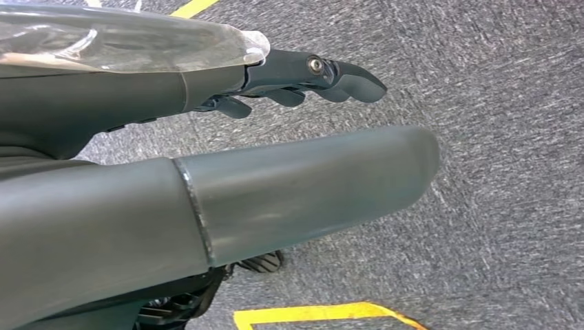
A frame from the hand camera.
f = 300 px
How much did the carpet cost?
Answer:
Can't tell from the photo
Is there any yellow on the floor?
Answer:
Yes, there are yellow markings on the floor.
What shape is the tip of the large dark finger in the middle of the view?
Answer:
Rounded and blunt
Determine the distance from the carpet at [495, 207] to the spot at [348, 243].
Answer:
404 millimetres
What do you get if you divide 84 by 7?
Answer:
Dividing 84 by 7 gives 12.
